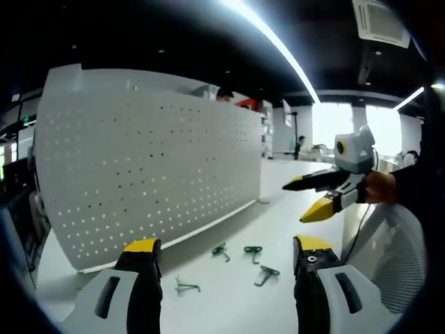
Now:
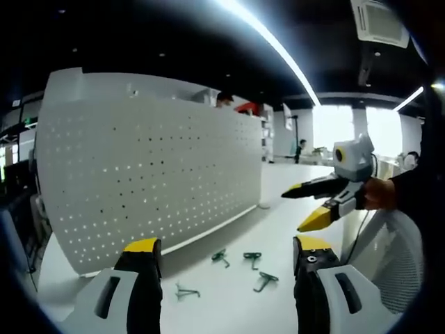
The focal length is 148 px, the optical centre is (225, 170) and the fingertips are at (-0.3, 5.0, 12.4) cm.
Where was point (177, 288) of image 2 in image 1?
[177, 283]
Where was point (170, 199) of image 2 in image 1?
[169, 192]
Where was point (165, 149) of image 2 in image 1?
[165, 142]
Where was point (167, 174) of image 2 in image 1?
[166, 166]
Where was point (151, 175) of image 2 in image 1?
[151, 167]
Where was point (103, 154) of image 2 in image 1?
[102, 146]
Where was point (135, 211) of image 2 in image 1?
[135, 203]
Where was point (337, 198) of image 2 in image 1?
[339, 190]
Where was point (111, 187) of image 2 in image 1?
[110, 180]
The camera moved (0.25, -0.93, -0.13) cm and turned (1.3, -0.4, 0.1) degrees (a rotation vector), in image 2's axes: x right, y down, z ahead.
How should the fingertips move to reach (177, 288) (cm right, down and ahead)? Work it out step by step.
Same point in image 1: (177, 283)
Lens distortion: too large to triangulate
Depth ≈ 21.0 cm
Right of the camera ≈ -9.4 cm
Down from the camera ≈ 23.2 cm
Offset = (right, down, depth) - fingertips = (-9.4, 23.2, 21.0) - (-0.3, 5.0, 12.4) = (-9.1, 18.2, 8.6) cm
If I closed now, would that point be between the fingertips? no
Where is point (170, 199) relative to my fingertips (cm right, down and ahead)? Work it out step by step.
Same point in image 1: (169, 192)
Lens distortion: small
With the camera's turn undone = (169, 192) rotated by (-1.3, 0.4, -0.1) degrees = (170, 195)
Parallax in y = 195 - 199 = -4 px, too small to triangulate
Depth ≈ 32.7 cm
Right of the camera ≈ -13.0 cm
Down from the camera ≈ 6.8 cm
Offset = (right, down, depth) - fingertips = (-13.0, 6.8, 32.7) - (-0.3, 5.0, 12.4) = (-12.7, 1.8, 20.3) cm
If I closed now, would that point be between the fingertips? no
